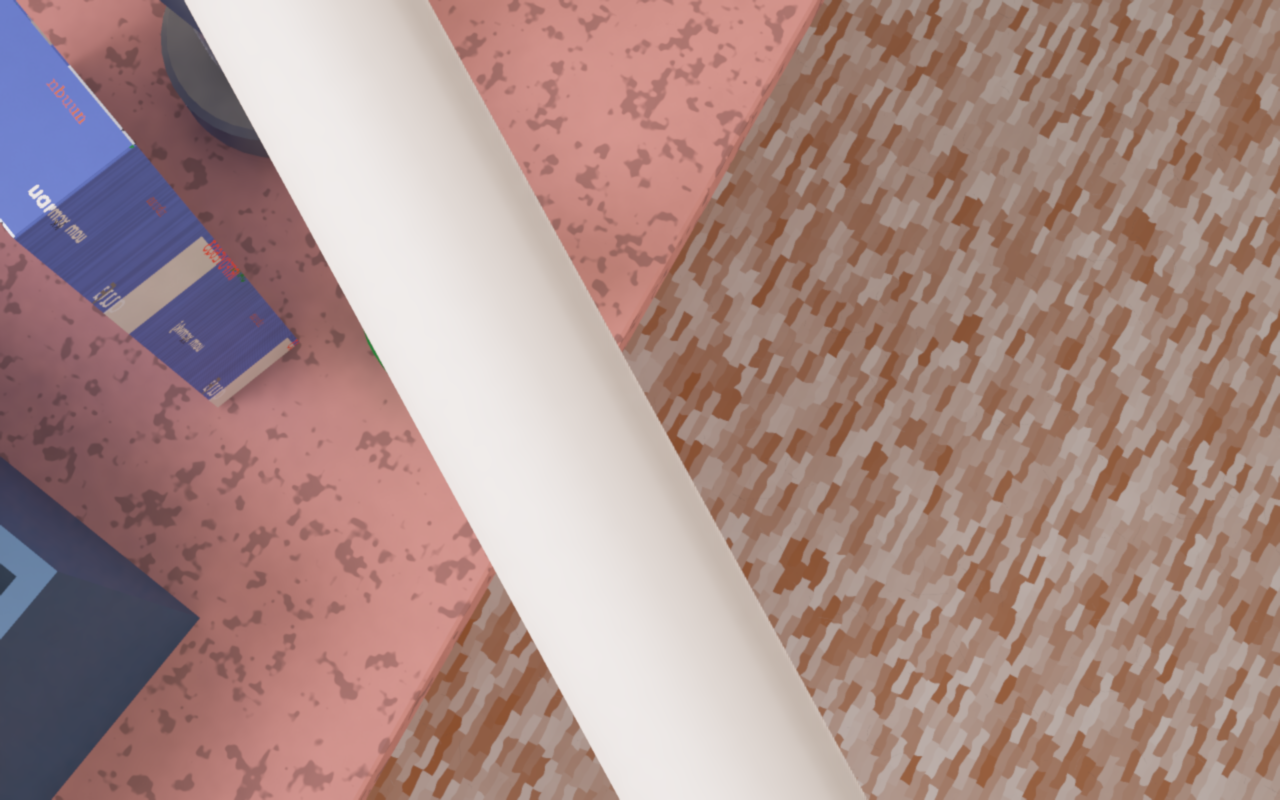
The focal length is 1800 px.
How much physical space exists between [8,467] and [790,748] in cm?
64.7

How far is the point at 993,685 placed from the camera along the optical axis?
1549 mm

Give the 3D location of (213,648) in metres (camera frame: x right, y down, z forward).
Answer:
(-0.210, 0.123, 0.889)

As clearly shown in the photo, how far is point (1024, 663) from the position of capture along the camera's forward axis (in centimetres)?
155.3

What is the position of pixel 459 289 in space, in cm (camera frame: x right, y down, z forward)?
(-3.4, -2.1, 33.7)

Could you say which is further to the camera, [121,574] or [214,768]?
[214,768]

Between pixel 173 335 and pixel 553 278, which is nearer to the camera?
pixel 553 278

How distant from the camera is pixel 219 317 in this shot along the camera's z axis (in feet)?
2.669

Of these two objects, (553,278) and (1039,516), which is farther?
(1039,516)

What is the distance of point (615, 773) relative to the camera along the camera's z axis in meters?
0.345

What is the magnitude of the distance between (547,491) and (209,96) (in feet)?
2.070

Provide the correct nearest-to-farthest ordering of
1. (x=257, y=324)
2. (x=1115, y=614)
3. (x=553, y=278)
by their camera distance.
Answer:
1. (x=553, y=278)
2. (x=257, y=324)
3. (x=1115, y=614)

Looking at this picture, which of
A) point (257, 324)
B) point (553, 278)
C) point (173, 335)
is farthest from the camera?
point (257, 324)

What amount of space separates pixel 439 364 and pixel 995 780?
1.285 m

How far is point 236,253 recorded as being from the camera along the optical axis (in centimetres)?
92.9

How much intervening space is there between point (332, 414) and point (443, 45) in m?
0.579

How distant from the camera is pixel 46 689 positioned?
758mm

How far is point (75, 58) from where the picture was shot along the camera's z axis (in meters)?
0.951

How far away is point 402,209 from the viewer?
0.337 m

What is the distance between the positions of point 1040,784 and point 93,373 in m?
0.937

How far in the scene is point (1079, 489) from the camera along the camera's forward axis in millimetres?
1583

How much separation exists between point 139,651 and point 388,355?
0.540 meters

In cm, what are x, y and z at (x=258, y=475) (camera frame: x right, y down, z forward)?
(-19.2, 3.8, 90.6)
